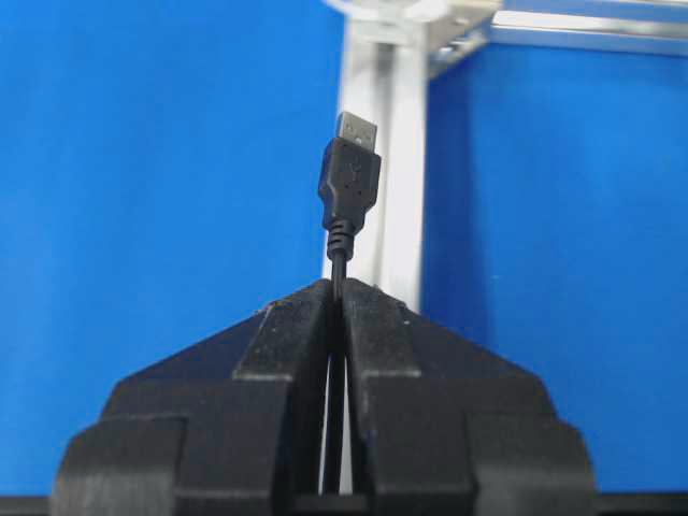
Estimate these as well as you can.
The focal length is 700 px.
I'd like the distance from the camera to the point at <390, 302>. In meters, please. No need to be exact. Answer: 0.13 meters
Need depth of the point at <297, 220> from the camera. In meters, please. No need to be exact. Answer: 0.25 meters
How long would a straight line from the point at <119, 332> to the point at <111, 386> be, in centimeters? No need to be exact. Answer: 2 centimeters
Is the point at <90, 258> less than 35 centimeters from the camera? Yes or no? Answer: yes
